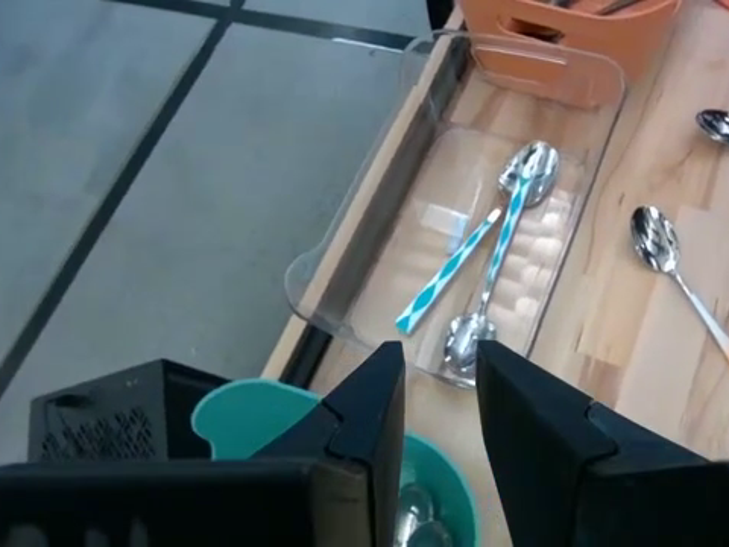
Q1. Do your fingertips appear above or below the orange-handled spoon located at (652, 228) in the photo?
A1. Below.

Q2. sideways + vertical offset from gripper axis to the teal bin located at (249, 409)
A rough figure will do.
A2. Left 0.11 m, then down 0.14 m.

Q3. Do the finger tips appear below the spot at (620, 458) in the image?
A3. No.

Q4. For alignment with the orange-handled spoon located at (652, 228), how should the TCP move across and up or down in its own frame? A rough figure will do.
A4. Right 0.19 m, then down 0.04 m.

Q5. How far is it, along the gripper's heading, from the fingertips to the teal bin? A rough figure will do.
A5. About 0.18 m.

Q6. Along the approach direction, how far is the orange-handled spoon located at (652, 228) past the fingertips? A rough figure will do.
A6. About 0.27 m.

